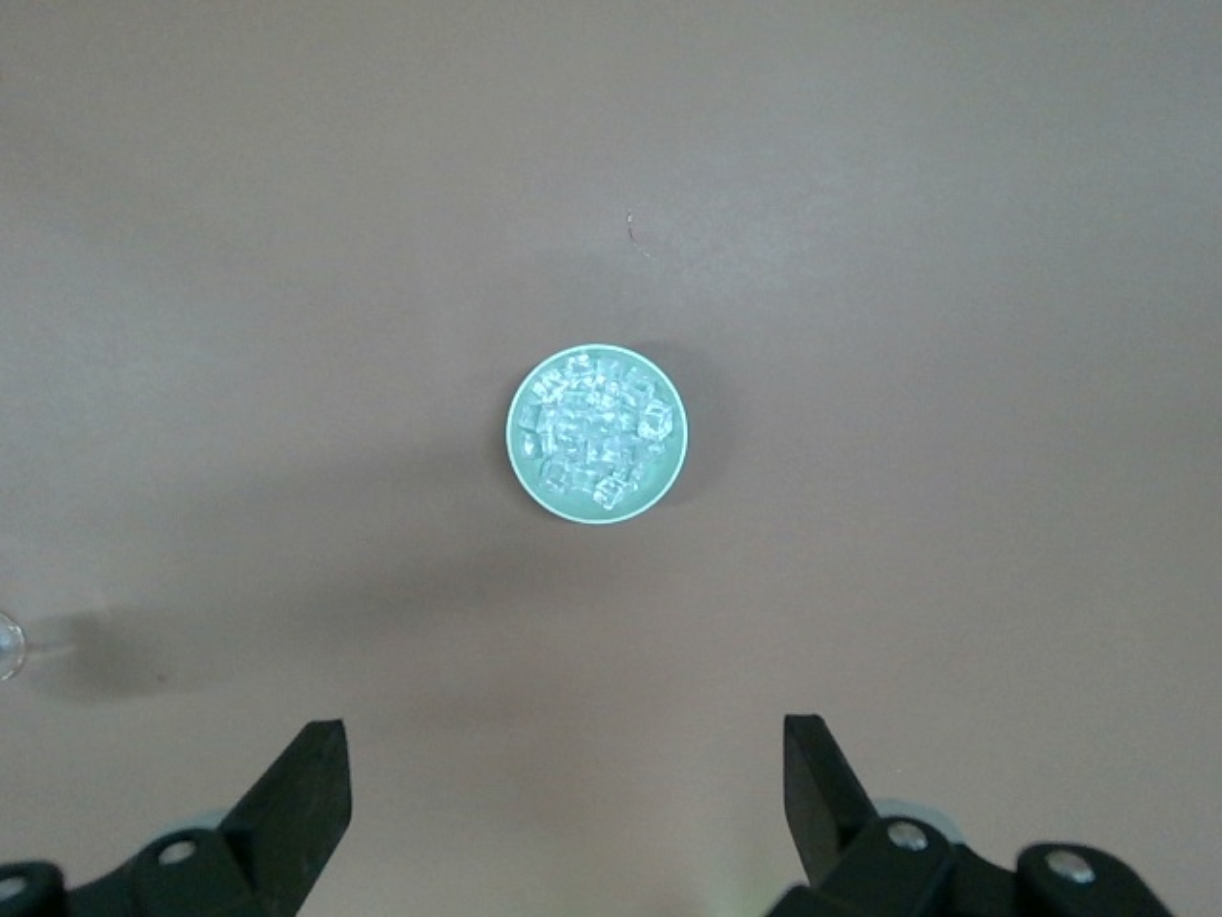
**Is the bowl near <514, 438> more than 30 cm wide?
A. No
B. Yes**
A. No

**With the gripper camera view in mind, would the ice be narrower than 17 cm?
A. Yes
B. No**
A. Yes

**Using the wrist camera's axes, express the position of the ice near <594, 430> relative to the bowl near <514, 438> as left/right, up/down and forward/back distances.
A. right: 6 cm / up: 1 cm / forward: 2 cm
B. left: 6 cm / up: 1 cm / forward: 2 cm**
A. right: 6 cm / up: 1 cm / forward: 2 cm

